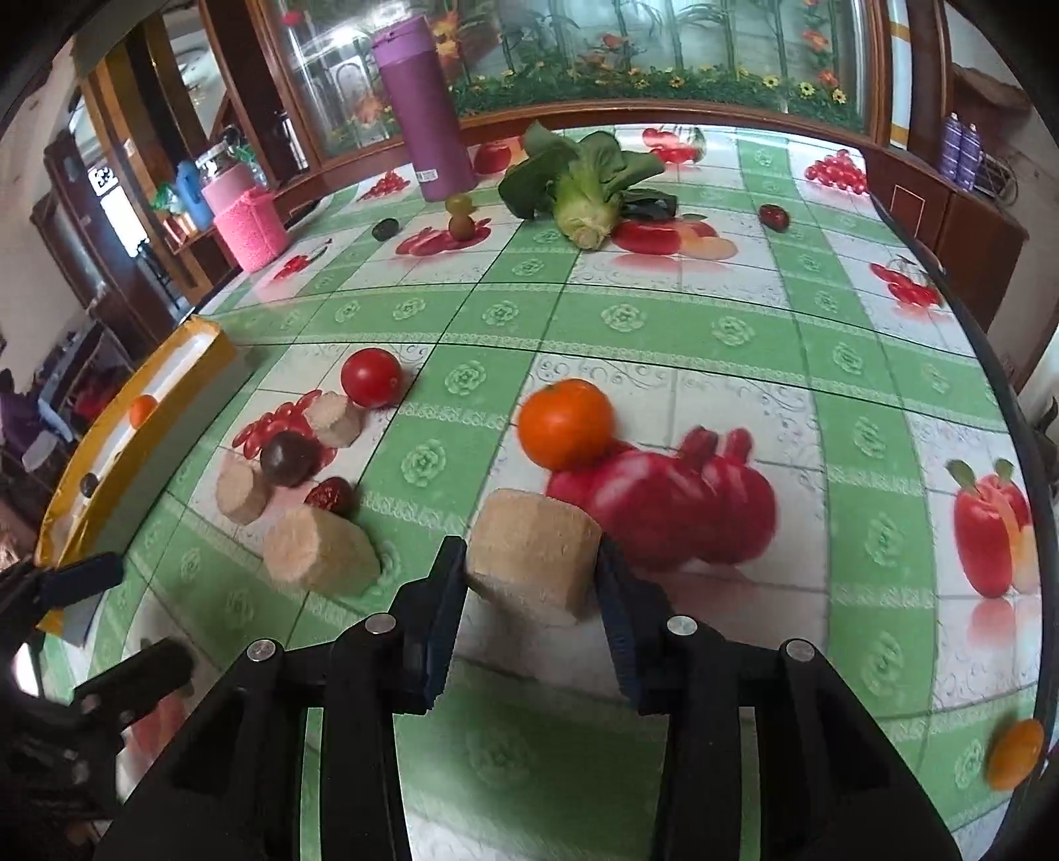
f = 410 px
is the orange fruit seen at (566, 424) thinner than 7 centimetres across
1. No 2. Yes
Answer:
2
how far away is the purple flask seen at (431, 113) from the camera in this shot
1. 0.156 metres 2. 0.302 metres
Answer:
2
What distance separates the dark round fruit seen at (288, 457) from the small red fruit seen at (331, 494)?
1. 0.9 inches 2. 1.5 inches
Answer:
2
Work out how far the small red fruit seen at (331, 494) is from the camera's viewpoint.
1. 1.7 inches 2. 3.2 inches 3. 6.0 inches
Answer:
3
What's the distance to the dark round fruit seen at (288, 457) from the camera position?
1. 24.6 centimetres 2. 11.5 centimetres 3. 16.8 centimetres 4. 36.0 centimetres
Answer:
3
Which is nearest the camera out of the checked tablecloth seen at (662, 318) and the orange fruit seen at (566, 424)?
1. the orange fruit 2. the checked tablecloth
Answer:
1
